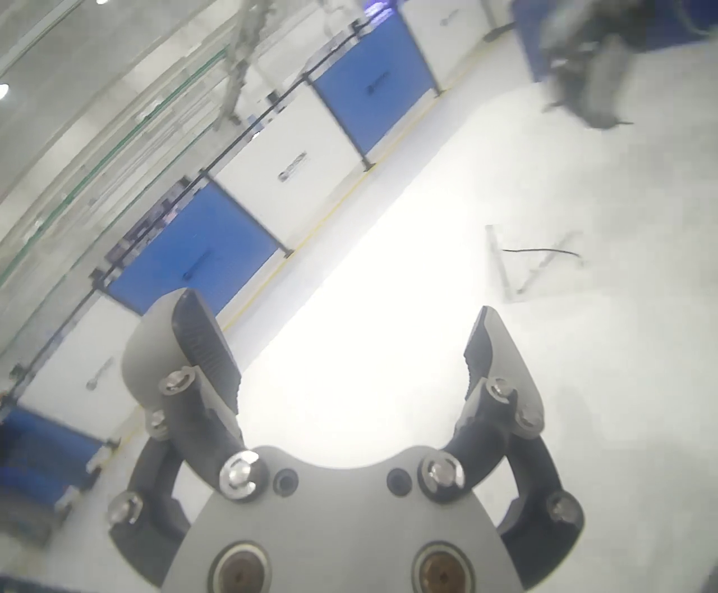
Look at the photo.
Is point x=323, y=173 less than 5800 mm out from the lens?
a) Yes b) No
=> a) Yes
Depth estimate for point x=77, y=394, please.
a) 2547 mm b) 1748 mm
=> a) 2547 mm
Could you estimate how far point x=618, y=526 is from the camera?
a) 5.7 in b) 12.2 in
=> a) 5.7 in
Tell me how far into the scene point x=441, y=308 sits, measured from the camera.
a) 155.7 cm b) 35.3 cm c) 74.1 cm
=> b) 35.3 cm
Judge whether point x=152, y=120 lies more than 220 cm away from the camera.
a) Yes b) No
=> a) Yes
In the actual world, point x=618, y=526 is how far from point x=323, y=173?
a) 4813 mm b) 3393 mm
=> b) 3393 mm
